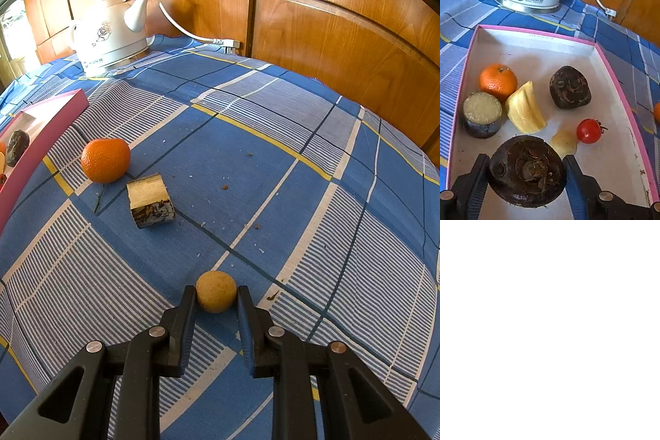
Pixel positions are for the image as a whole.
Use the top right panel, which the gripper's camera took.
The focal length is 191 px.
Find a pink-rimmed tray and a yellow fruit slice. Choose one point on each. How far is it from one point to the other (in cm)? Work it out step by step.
Pink-rimmed tray: at (626, 106), depth: about 20.7 cm
Yellow fruit slice: at (525, 107), depth: about 17.3 cm
Gap in the image plane: about 12.2 cm
Depth gap = 20.7 - 17.3 = 3.4 cm
Straight-line distance = sqrt(gap in the image plane^2 + depth gap^2) = sqrt(12.2^2 + 3.4^2) = 12.7 cm
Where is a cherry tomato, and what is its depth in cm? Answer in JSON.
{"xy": [589, 130], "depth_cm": 18.1}
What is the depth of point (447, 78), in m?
0.215
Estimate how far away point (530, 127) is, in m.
0.177
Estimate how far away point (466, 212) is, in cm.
6.8
